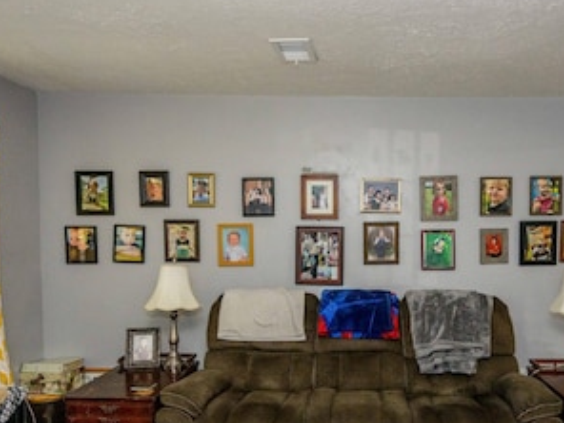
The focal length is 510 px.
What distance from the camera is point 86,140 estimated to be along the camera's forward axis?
399 centimetres

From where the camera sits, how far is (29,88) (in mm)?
3961

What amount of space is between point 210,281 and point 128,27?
1823 mm

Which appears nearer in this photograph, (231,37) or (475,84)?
(231,37)

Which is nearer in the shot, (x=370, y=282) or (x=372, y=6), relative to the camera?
(x=372, y=6)

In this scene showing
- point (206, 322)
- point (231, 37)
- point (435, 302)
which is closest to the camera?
point (231, 37)

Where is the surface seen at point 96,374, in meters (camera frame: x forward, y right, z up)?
(3.87, -1.35, -1.22)

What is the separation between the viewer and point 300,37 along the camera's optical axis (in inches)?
105

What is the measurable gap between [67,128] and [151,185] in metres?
0.74

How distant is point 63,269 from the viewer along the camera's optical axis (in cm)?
399

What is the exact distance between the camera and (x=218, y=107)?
3.86m

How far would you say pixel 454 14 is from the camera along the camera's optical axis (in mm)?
2299

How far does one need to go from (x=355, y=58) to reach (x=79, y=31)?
141 cm

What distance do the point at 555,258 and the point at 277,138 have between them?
223 cm

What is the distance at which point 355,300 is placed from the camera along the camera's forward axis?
337 cm

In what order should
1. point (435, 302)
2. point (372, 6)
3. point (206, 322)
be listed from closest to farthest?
point (372, 6) → point (435, 302) → point (206, 322)

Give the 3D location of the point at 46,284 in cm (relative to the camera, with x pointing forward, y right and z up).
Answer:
(400, -172, -57)

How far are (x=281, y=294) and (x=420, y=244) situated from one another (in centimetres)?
108

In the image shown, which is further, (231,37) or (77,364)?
(77,364)

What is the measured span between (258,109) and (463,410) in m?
2.47

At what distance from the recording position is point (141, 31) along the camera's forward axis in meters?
2.71

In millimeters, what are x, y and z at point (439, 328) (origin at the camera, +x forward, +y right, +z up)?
(3119, 1020, -758)

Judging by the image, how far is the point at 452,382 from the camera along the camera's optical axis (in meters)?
3.00
